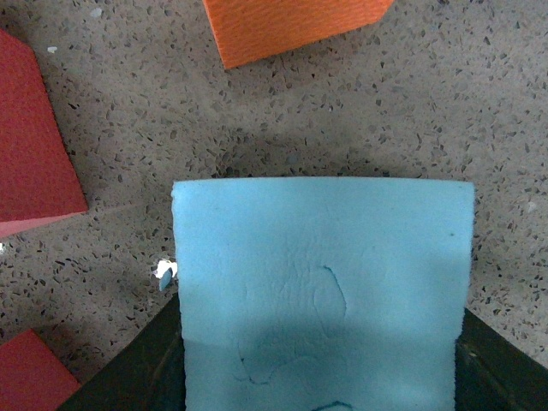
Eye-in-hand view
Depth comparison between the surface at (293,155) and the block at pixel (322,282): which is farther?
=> surface at (293,155)
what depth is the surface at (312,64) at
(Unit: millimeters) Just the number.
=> 121
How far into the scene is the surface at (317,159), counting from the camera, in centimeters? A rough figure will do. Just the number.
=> 12
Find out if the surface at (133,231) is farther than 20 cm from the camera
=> no
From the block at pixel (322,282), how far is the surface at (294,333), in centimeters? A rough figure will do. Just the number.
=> 1
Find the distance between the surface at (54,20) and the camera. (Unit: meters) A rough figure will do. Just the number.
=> 0.11
